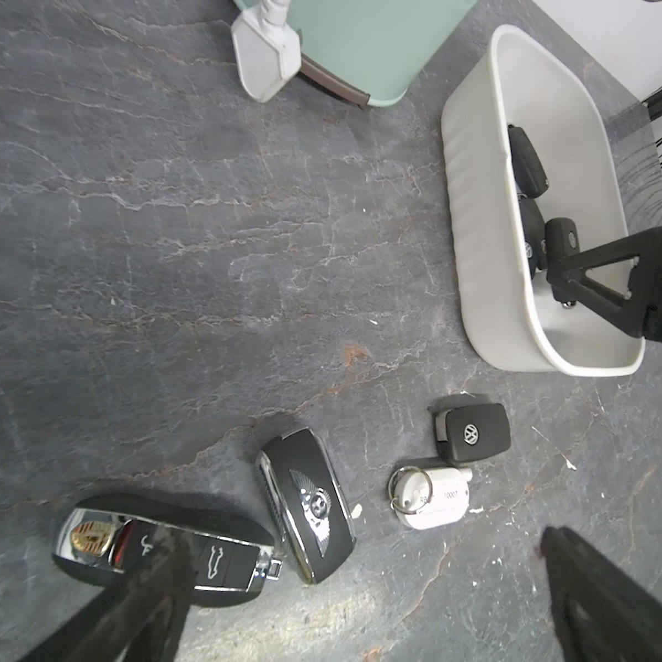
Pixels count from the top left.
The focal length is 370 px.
> If the gripper were lined up over the Porsche key at pixel column 163, row 551 but meant to reach the white tag at pixel column 432, row 498, which way should it shift in the image, left or right?
right
> From the camera's spot, on which side of the Bentley key at pixel column 305, row 505 should I tell someone to look for the Porsche key at pixel column 163, row 551, right or left?
left
> Does a tool sliding straight from the Bentley key at pixel column 305, row 505 to the white tag at pixel column 432, row 498 move toward the image's left edge?
no
> A shout from the camera bounces off each object. Which of the white tag at pixel column 432, row 498 or the Porsche key at pixel column 163, row 551 sends its echo back slower?
the white tag
